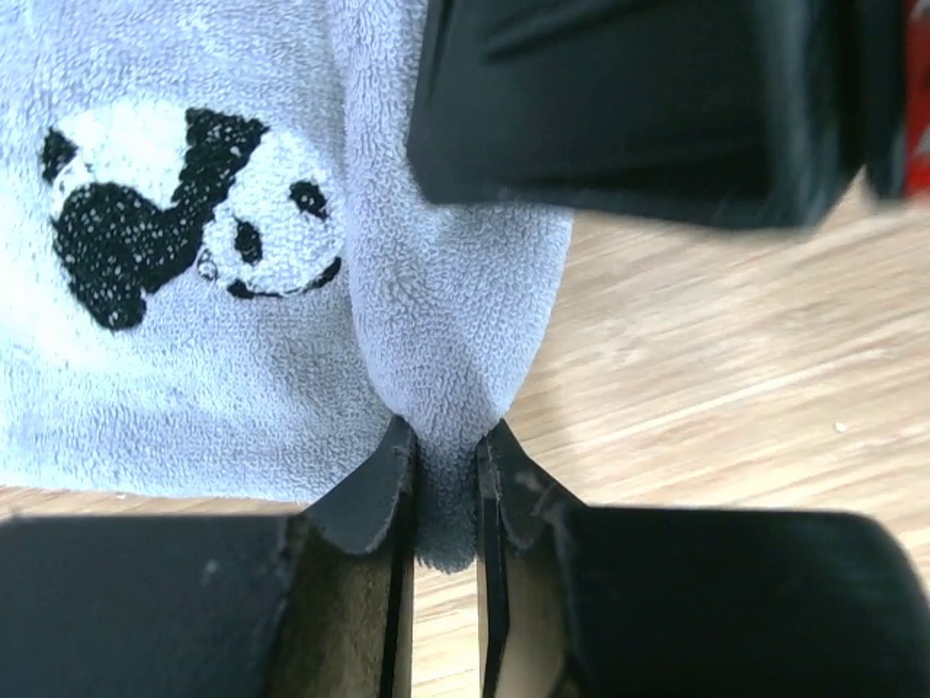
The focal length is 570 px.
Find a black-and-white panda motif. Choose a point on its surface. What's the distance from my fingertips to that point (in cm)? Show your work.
Where the fingertips would meet: at (453, 422), depth ~ 14.9 cm
Black-and-white panda motif: at (166, 188), depth ~ 12.7 cm
Forward = object depth - fingertip depth = 12.7 - 14.9 = -2.2 cm
Right of the fingertips ~ -6.4 cm
Down from the fingertips ~ -5.5 cm
Straight-line distance = sqrt(forward**2 + right**2 + down**2) = sqrt((-2.2)**2 + (-6.4)**2 + (-5.5)**2) = 8.7 cm
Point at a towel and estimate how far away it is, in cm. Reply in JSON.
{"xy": [237, 287], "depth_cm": 13.2}
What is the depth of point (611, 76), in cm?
6.9
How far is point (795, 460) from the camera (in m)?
0.160
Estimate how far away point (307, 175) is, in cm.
12.7
